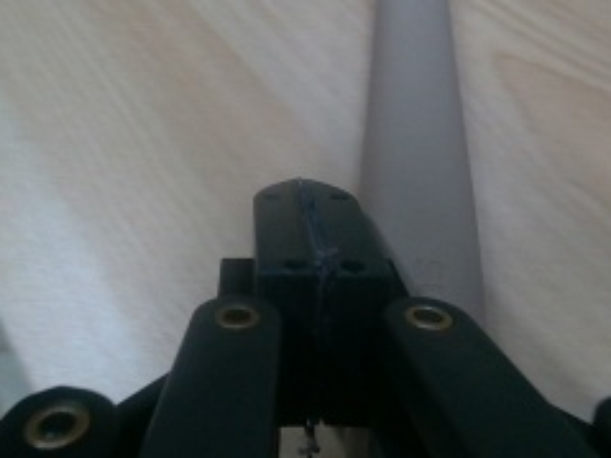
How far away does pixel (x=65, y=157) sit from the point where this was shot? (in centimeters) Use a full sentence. The range from the camera to pixel (x=65, y=157) is 12.5 cm.
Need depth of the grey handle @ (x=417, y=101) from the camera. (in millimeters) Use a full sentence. Relative to the camera, the grey handle @ (x=417, y=101) sits at a depth of 123 mm.
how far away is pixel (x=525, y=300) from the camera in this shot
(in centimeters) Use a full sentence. The camera is separated from pixel (x=525, y=300) by 11.3 cm.
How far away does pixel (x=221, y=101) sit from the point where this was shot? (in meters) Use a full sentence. The depth of pixel (x=221, y=101) is 0.130 m.
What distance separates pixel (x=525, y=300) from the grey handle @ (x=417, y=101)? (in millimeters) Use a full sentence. Taking depth into account, pixel (x=525, y=300) and the grey handle @ (x=417, y=101) are 46 mm apart.
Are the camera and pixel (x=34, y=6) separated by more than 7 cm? yes
